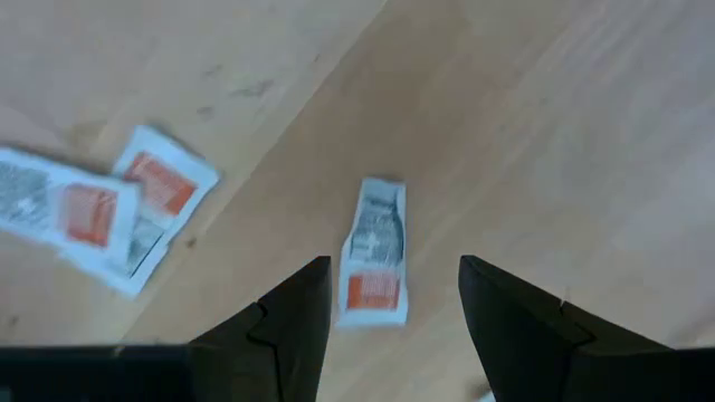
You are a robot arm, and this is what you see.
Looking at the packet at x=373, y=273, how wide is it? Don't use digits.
Two centimetres
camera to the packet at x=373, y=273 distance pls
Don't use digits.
Fourteen centimetres
